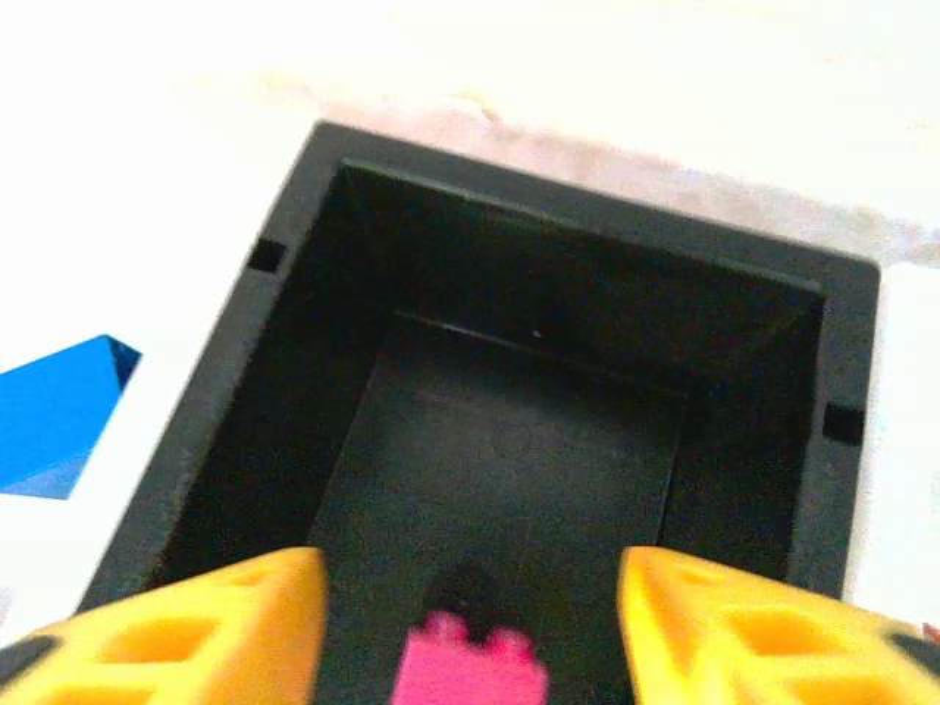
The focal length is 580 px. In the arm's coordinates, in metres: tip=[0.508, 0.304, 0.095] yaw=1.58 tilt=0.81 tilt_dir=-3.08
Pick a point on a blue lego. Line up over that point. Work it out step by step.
Blue lego: at (60, 397)
Going straight down, the gripper lands at: (486, 575)
Error right in the picture ≈ -0.114 m
Error up in the picture ≈ 0.045 m
Picture right, in the arm's axes = (cos(yaw), sin(yaw)) = (cos(1.58), sin(1.58)) = (-0.009, 1.000)
Picture up, in the arm's axes = (-sin(yaw), cos(yaw)) = (-1.000, -0.009)
Move = error right × picture right + error up × picture up = -0.114 × (-0.009, 1.000) + 0.045 × (-1.000, -0.009) = (-0.044, -0.114) m
Goal = tip + move = (0.508, 0.304) + (-0.044, -0.114) = (0.464, 0.190) m
Distance to move = √((-0.044)² + (-0.114)²) = 0.122 m
Already lined up (within 0.02 m)? 0.122 ≥ 0.02, so no
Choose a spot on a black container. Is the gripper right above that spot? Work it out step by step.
Black container: at (520, 375)
Going straight down, the gripper lands at: (486, 575)
Error right in the picture ≈ 0.012 m
Error up in the picture ≈ 0.060 m
Picture right, in the arm's axes = (cos(yaw), sin(yaw)) = (cos(1.58), sin(1.58)) = (-0.009, 1.000)
Picture up, in the arm's axes = (-sin(yaw), cos(yaw)) = (-1.000, -0.009)
Move = error right × picture right + error up × picture up = 0.012 × (-0.009, 1.000) + 0.060 × (-1.000, -0.009) = (-0.060, 0.011) m
Goal = tip + move = (0.508, 0.304) + (-0.060, 0.011) = (0.448, 0.315) m
Distance to move = √((-0.060)² + 0.011²) = 0.061 m
Lined up (within 0.02 m)? 0.061 ≥ 0.02, so no
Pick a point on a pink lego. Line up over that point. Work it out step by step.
Pink lego: at (445, 669)
Going straight down, the gripper lands at: (486, 575)
Error right in the picture ≈ -0.009 m
Error up in the picture ≈ -0.021 m
Picture right, in the arm's axes = (cos(yaw), sin(yaw)) = (cos(1.58), sin(1.58)) = (-0.009, 1.000)
Picture up, in the arm's axes = (-sin(yaw), cos(yaw)) = (-1.000, -0.009)
Move = error right × picture right + error up × picture up = -0.009 × (-0.009, 1.000) + (-0.021) × (-1.000, -0.009) = (0.021, -0.009) m
Goal = tip + move = (0.508, 0.304) + (0.021, -0.009) = (0.529, 0.295) m
Distance to move = √(0.021² + (-0.009)²) = 0.023 m
Already lined up (within 0.02 m)? 0.023 ≥ 0.02, so no
